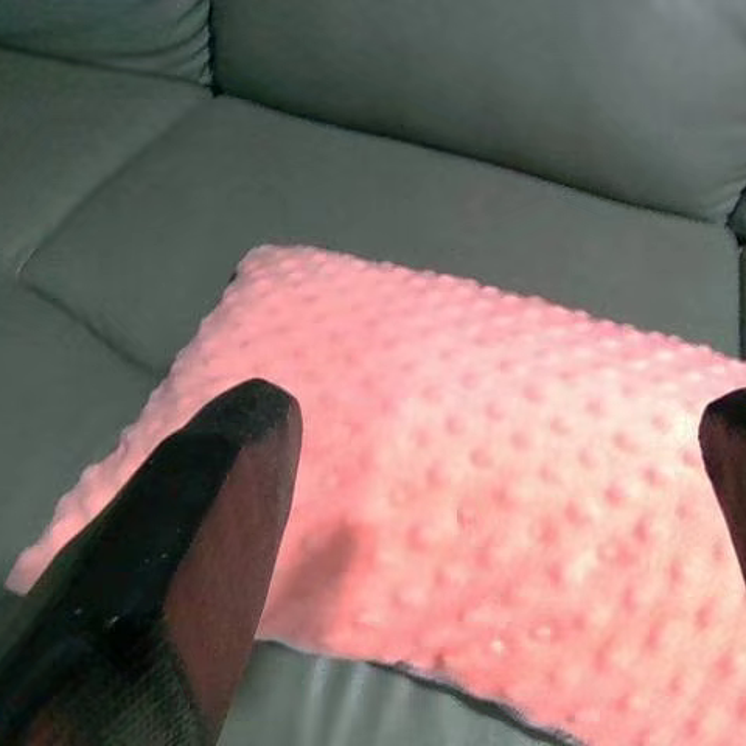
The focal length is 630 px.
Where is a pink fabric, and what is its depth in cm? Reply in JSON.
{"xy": [507, 529], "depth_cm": 25.6}
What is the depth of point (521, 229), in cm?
50.7
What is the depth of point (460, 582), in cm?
25.3
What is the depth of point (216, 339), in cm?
32.1
